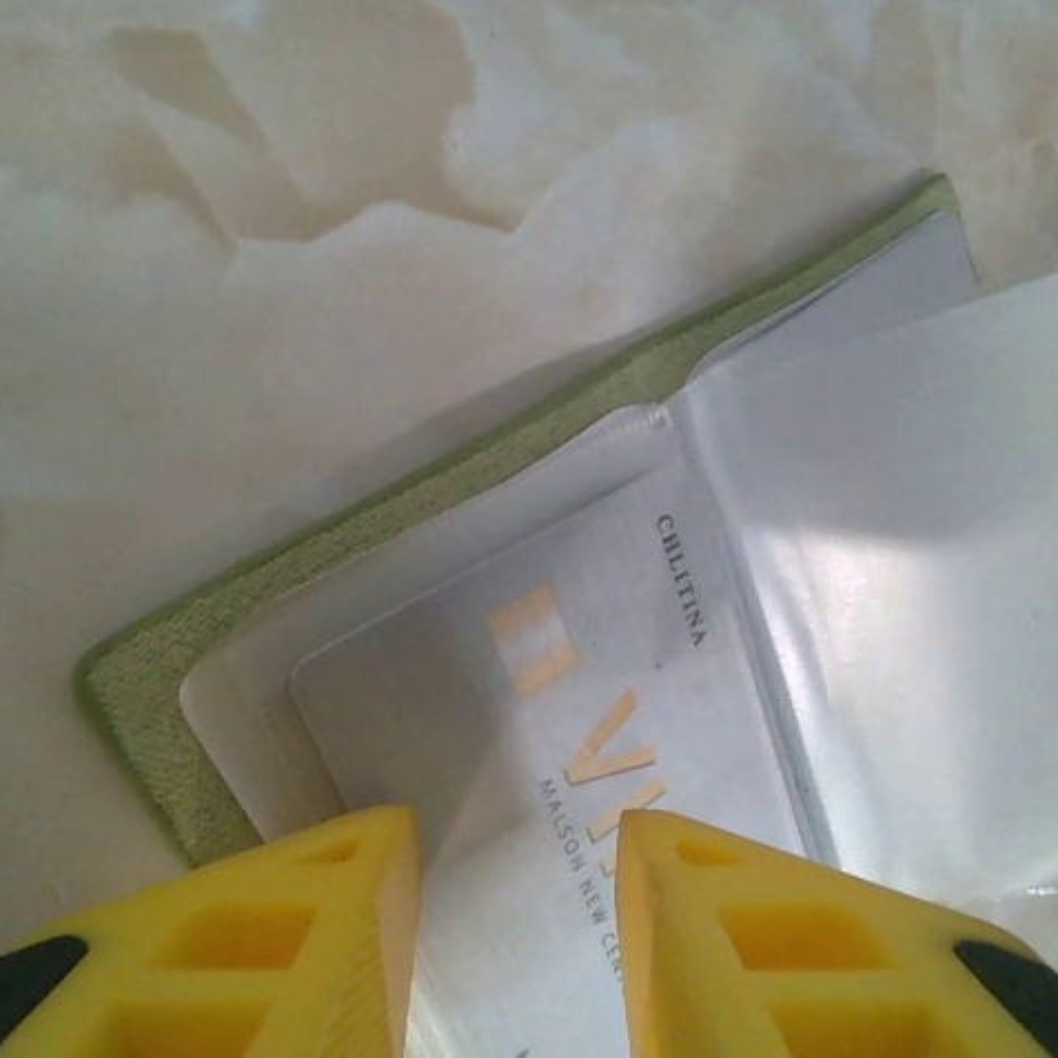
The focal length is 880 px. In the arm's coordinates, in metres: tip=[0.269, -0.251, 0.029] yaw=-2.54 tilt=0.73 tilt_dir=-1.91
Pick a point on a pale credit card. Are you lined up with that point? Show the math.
Pale credit card: at (568, 684)
Spot straight below the gripper: (471, 824)
Offset right in the picture ≈ 0.013 m
Offset up in the picture ≈ 0.015 m
Picture right, in the arm's axes = (cos(yaw), sin(yaw)) = (cos(-2.54), sin(-2.54)) = (-0.824, -0.566)
Picture up, in the arm's axes = (-sin(yaw), cos(yaw)) = (0.566, -0.824)
Move = offset right × picture right + offset up × picture up = 0.013 × (-0.824, -0.566) + 0.015 × (0.566, -0.824) = (-0.002, -0.020) m
Goal = tip + move = (0.269, -0.251) + (-0.002, -0.020) = (0.267, -0.271) m
Distance to move = √((-0.002)² + (-0.020)²) = 0.02010 m
Lined up (within 0.02 m)? 0.02010 ≥ 0.02, so no
